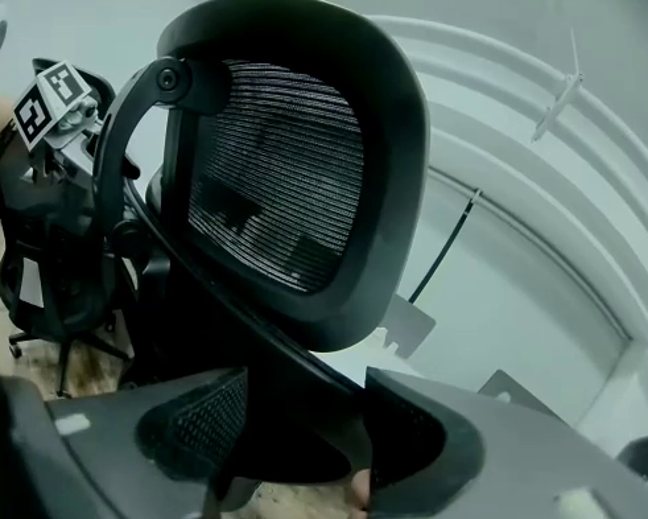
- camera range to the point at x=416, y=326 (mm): 821
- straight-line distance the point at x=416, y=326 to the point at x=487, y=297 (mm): 538
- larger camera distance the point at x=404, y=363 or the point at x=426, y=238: point at x=426, y=238
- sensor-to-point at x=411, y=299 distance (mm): 1115
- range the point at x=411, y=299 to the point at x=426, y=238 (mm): 366
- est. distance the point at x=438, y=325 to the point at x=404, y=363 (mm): 353
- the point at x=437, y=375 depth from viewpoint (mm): 976
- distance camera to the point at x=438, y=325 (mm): 1026
